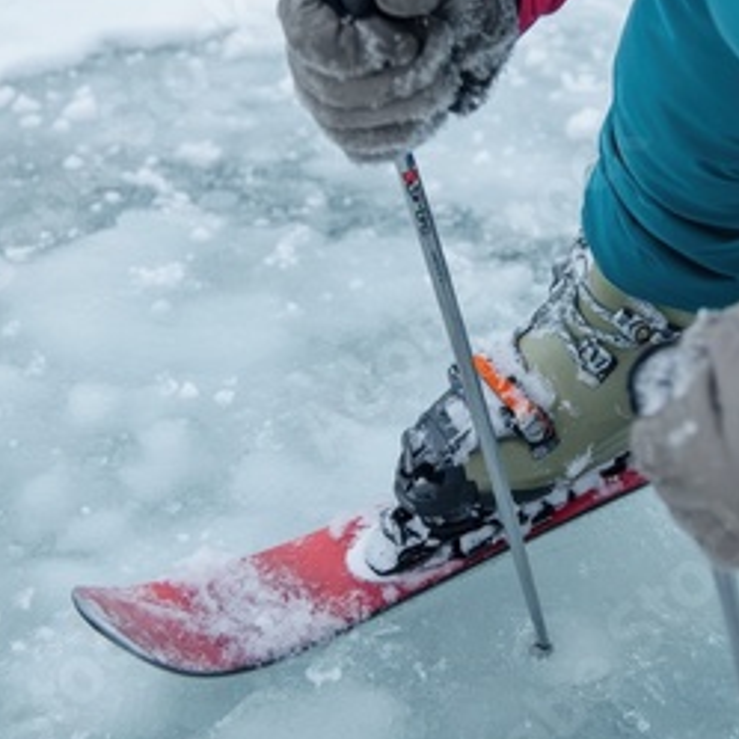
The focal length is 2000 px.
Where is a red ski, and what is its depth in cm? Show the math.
Pixel: (286, 595)
Edge pixels: (108, 636), (642, 482)
Apparent span = √((642 − 108)² + (636 − 482)²) = 556 px
True span ≈ 48.3 cm
Distance from the camera = focal length × true span ÷ apparent span = 2000 × 48.3 ÷ 556 = 173.7 cm
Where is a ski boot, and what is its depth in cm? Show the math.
Pixel: (529, 419)
Edge pixels: (384, 574), (636, 301)
Apparent span = √((636 − 384)² + (574 − 301)²) = 372 px
True span ≈ 33.0 cm
Distance from the camera = focal length × true span ÷ apparent span = 2000 × 33.0 ÷ 372 = 177.4 cm
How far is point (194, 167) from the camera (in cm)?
238.1
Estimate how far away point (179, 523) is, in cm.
186.2
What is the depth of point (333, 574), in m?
1.777
